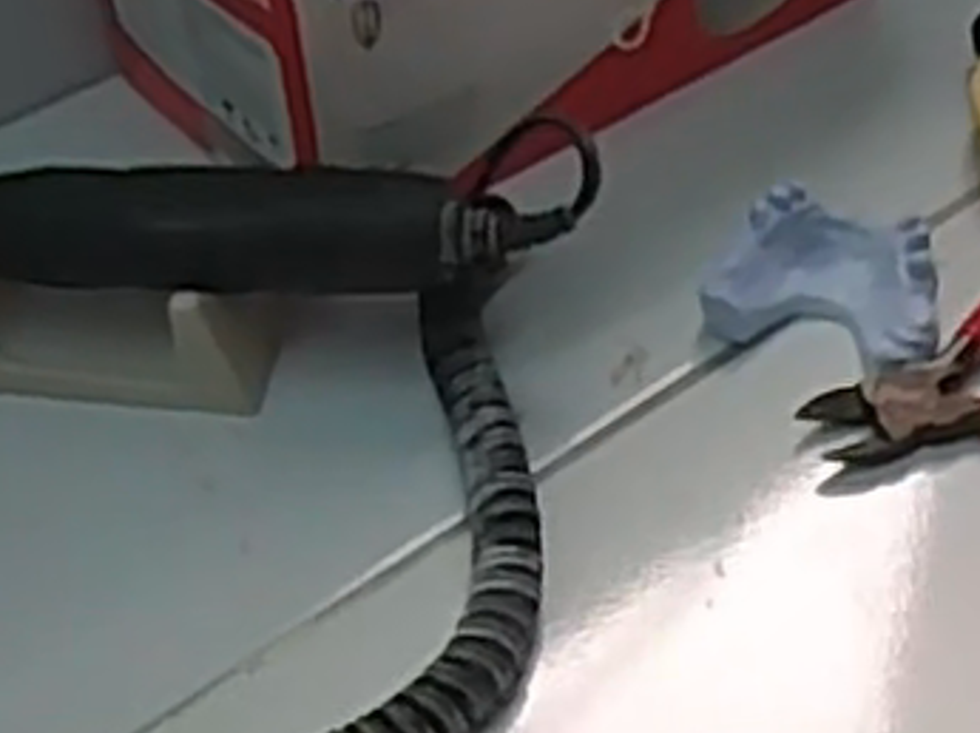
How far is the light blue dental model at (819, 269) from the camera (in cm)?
45.7
